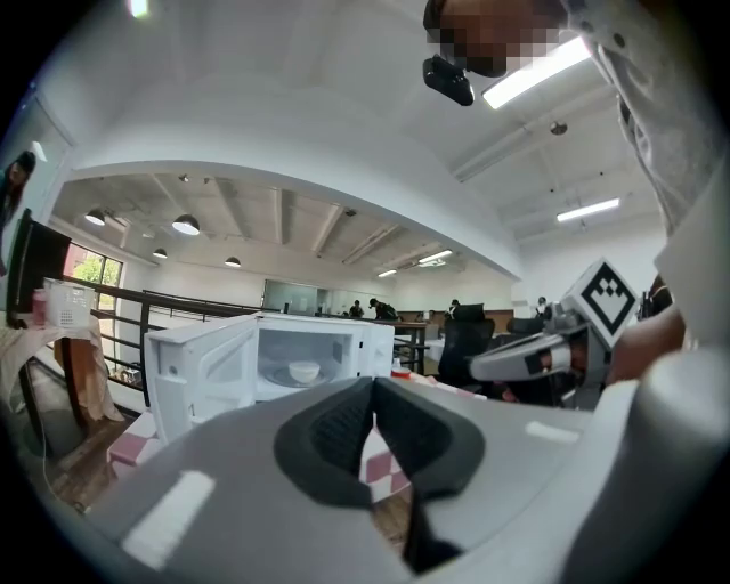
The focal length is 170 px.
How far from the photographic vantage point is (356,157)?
159.1cm

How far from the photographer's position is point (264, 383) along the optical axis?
43.3cm

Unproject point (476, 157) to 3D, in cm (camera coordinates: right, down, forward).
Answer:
(167.6, -205.5, 197.8)

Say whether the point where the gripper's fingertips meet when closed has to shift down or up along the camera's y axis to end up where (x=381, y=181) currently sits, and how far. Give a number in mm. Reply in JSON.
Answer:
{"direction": "up", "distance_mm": 1261}

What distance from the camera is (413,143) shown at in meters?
2.047

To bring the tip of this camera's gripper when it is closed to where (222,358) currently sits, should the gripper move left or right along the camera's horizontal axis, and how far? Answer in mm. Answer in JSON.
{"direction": "left", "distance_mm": 217}

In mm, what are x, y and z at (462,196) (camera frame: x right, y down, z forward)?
(1605, -1596, 2461)

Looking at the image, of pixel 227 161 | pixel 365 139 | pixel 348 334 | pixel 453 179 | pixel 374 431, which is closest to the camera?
pixel 374 431

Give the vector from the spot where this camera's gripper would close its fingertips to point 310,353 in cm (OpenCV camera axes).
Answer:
(-24.7, 20.9, 57.6)

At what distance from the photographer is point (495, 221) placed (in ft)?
9.801

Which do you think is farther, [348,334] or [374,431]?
[348,334]

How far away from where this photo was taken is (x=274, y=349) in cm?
63.1

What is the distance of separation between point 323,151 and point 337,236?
3.962 meters

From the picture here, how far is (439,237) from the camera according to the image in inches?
84.41

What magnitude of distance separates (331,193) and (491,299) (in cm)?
485.0

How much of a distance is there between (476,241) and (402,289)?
4.059 metres

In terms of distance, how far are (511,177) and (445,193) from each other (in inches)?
58.24

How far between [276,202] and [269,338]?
4143 millimetres

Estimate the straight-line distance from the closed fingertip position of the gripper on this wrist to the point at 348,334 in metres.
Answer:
0.477

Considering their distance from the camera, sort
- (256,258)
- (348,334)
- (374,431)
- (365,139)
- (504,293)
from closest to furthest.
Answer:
(374,431) < (348,334) < (365,139) < (504,293) < (256,258)

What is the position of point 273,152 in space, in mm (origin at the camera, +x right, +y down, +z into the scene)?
(-857, -1272, 1196)

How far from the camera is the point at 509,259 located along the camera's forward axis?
3112 mm

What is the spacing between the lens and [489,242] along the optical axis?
8.893 ft

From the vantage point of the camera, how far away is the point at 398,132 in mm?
1942

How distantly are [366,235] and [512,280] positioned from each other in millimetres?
4248

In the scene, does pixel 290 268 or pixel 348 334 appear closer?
pixel 348 334

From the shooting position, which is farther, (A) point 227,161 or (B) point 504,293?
(B) point 504,293
